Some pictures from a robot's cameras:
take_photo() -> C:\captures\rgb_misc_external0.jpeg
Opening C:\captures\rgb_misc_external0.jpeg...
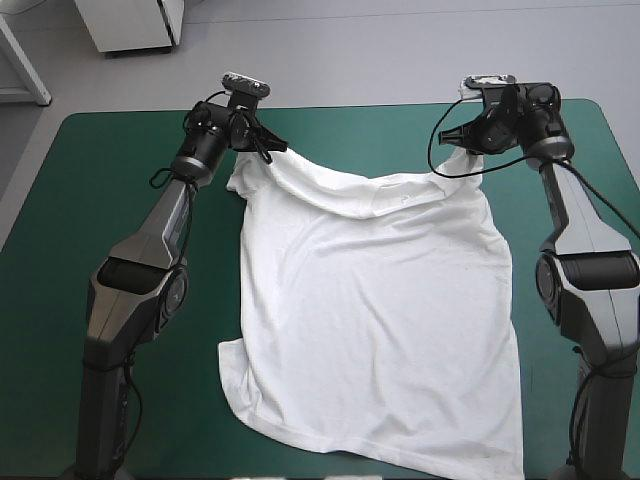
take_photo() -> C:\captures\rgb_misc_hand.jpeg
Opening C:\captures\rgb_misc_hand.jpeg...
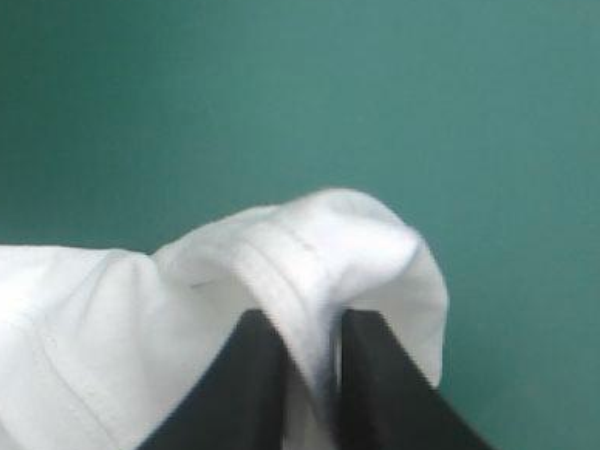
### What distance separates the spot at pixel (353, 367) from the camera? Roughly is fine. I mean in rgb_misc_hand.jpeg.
0.10m

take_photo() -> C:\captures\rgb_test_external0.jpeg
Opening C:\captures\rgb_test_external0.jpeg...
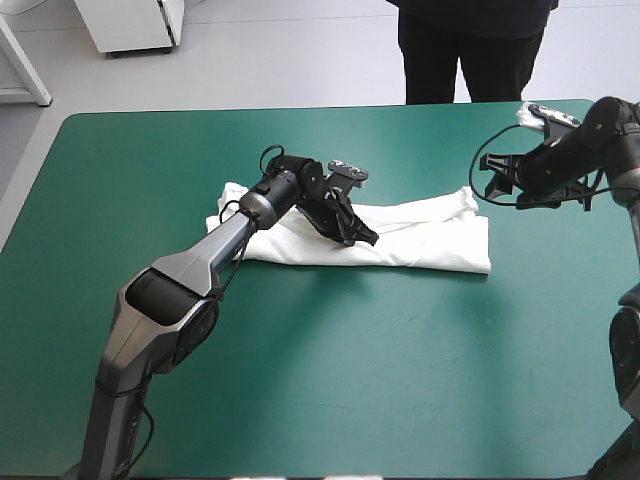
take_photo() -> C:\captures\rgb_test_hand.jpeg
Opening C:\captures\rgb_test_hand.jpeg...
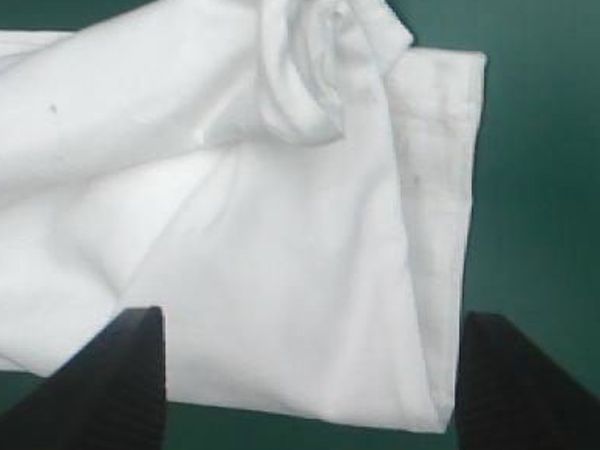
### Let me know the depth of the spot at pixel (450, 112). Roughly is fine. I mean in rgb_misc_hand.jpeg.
0.22m

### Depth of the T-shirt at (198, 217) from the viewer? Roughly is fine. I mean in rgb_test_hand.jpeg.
0.26m

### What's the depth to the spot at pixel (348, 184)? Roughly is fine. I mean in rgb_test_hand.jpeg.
0.25m

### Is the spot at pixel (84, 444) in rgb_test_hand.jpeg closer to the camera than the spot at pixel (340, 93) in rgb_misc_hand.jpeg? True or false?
true

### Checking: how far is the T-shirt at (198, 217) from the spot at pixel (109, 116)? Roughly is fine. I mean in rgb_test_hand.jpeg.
0.04m

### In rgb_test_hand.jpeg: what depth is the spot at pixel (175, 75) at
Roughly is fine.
0.23m

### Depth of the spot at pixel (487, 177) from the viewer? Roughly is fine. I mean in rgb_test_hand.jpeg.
0.24m

